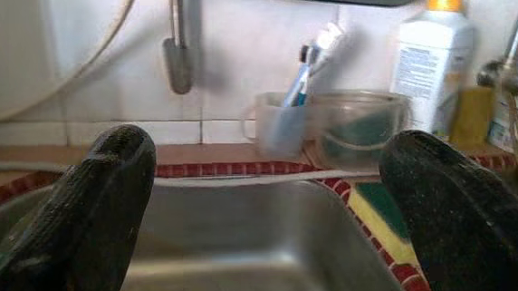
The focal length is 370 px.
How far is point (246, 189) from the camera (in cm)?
46.9
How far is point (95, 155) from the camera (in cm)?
7.9
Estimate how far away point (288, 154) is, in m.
0.492
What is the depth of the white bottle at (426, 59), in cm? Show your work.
Actual size ≈ 8.5 cm
Edges: (397, 55), (467, 67)
Size in pixels = √((467 - 397)² + (67 - 55)²) = 71 px
Depth = focal length × actual size / size in pixels = 370 × 8.5 / 71 = 44.3 cm
